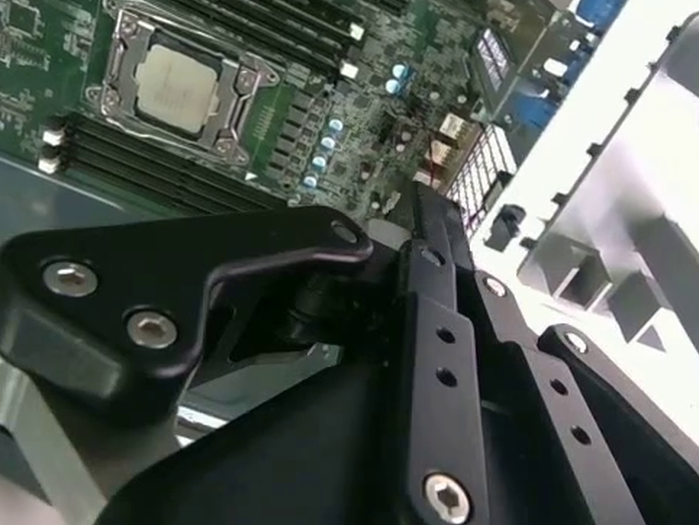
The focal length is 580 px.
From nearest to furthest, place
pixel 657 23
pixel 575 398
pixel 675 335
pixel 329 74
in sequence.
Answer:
1. pixel 575 398
2. pixel 657 23
3. pixel 329 74
4. pixel 675 335

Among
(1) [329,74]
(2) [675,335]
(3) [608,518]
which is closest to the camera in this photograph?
(3) [608,518]

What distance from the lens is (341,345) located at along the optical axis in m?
0.118

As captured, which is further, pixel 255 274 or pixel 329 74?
pixel 329 74

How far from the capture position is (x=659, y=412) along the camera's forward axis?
0.345ft

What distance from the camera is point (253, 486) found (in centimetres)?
6.5

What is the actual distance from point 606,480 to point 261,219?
0.071 meters

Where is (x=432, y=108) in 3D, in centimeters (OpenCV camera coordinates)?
(4.9, -9.1, 33.3)

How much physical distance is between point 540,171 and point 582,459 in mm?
132

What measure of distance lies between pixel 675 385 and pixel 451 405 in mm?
469

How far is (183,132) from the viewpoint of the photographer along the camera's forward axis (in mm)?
355

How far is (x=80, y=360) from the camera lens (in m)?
0.071

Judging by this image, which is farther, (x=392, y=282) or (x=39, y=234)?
(x=392, y=282)

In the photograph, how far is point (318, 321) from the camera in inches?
4.46

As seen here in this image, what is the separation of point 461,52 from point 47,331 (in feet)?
0.961

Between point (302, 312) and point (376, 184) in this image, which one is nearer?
point (302, 312)

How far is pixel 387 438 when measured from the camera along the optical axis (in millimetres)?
74

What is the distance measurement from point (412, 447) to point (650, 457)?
55 mm

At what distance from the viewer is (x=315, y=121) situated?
0.346 m

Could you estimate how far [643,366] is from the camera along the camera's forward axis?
453 mm

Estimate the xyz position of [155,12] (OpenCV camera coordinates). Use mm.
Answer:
(-106, -138, 318)

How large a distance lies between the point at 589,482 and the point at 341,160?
302mm

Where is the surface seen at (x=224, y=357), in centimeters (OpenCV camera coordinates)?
(-2.2, 1.7, 10.2)
